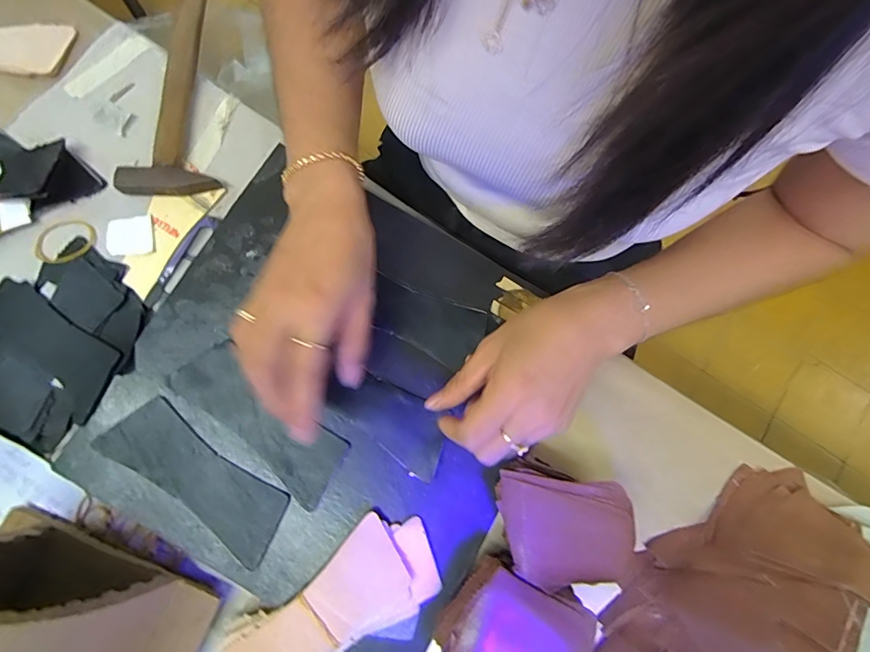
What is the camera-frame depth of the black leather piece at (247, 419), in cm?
34.4
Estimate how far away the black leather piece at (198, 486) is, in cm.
33.3
